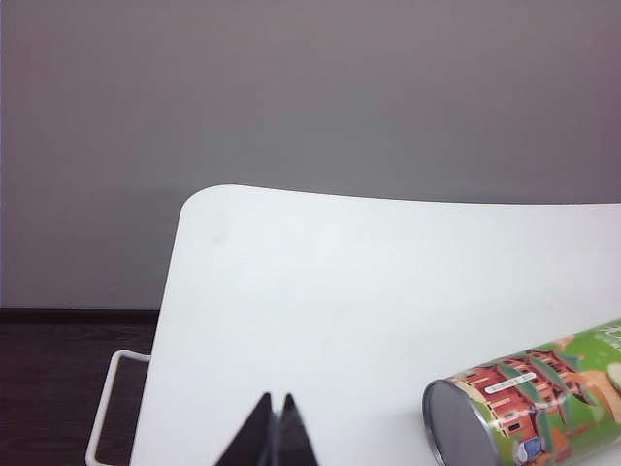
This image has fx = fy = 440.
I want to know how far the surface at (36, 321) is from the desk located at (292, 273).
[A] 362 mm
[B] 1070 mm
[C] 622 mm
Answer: [B] 1070 mm
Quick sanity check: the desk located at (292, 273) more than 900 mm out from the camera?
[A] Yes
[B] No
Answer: [B] No
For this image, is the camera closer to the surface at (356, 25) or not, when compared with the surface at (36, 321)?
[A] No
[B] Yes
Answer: [B] Yes
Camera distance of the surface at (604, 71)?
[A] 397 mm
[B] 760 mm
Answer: [B] 760 mm
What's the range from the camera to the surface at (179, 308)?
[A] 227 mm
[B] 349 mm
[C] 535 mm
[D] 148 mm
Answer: [B] 349 mm
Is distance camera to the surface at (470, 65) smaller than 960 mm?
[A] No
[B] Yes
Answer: [B] Yes
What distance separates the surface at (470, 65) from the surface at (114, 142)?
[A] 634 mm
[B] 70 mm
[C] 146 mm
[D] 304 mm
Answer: [A] 634 mm
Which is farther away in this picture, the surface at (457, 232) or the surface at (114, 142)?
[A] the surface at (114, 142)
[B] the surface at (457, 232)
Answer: [A] the surface at (114, 142)
